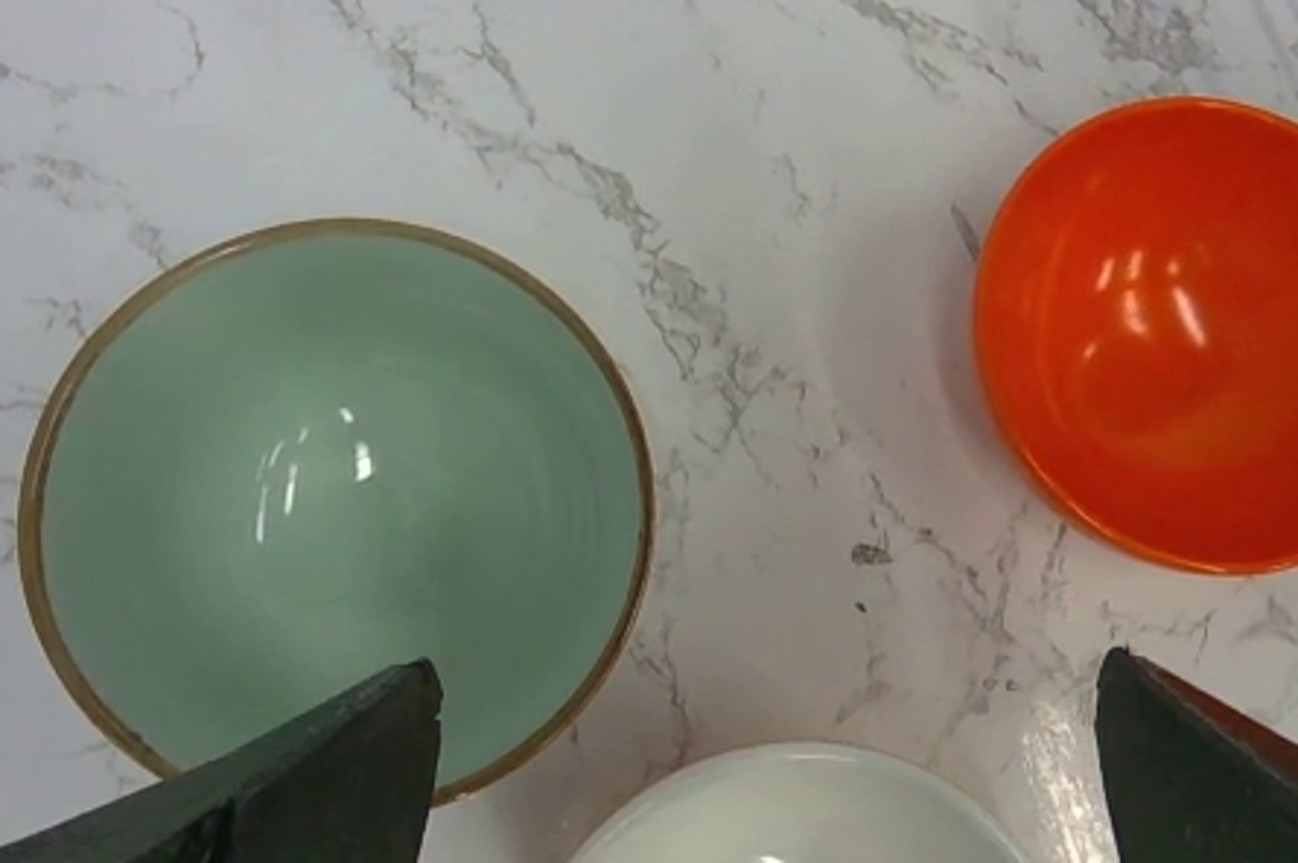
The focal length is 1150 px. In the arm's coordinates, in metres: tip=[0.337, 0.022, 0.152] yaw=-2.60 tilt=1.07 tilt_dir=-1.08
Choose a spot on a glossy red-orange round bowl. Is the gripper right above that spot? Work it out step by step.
Glossy red-orange round bowl: at (1211, 307)
Going straight down, the gripper lands at: (724, 723)
Gap right in the picture ≈ 0.124 m
Gap up in the picture ≈ 0.103 m
Picture right, in the arm's axes = (cos(yaw), sin(yaw)) = (cos(-2.60), sin(-2.60)) = (-0.857, -0.516)
Picture up, in the arm's axes = (-sin(yaw), cos(yaw)) = (0.516, -0.857)
Move = gap right × picture right + gap up × picture up = 0.124 × (-0.857, -0.516) + 0.103 × (0.516, -0.857) = (-0.053, -0.152) m
Target = tip + move = (0.337, 0.022) + (-0.053, -0.152) = (0.284, -0.130) m
Distance to move = √((-0.053)² + (-0.152)²) = 0.161 m
Lined up (within 0.02 m)? 0.161 ≥ 0.02, so no
